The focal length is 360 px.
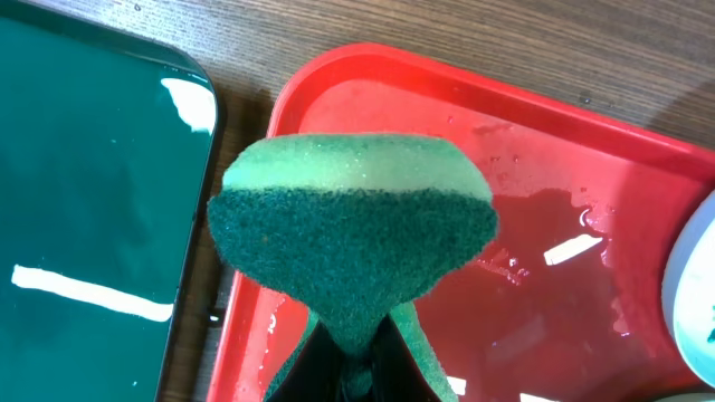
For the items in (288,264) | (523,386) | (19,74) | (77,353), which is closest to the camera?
(288,264)

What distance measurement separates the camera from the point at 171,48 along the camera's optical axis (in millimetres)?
180

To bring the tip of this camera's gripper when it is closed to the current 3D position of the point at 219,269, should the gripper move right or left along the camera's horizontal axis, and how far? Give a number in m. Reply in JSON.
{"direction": "left", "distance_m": 0.079}

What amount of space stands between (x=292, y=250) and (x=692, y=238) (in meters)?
0.247

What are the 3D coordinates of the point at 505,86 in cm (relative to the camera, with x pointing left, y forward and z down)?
(-7.5, 18.4, -5.9)

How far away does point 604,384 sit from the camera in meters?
0.243

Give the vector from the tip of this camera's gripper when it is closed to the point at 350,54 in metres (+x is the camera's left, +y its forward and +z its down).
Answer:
(0.003, 0.080, -0.105)

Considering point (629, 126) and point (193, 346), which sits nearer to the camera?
point (629, 126)

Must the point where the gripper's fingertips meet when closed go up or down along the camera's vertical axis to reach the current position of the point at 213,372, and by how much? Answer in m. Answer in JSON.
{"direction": "down", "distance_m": 0.065}

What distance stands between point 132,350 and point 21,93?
0.492ft

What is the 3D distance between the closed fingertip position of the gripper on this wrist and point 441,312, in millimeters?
143

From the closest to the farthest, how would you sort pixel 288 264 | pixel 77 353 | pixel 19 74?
pixel 288 264
pixel 19 74
pixel 77 353

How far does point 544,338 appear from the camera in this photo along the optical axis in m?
0.233

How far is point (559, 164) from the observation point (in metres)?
0.210

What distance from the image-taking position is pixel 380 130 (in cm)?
19.8

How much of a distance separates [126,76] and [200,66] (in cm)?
3.7

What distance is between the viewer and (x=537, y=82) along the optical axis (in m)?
0.201

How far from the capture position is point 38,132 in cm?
18.5

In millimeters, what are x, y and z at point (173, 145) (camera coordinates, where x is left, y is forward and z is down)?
(98, 191, -30)

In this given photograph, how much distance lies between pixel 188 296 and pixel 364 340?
0.565 feet

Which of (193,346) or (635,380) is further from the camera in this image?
(635,380)

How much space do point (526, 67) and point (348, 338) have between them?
18.8cm

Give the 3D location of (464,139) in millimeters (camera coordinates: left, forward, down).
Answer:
(-59, 203, -35)

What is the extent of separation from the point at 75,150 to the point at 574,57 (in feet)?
0.900

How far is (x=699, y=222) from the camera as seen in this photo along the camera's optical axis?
205mm

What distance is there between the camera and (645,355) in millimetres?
241

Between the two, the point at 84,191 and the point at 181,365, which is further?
the point at 181,365
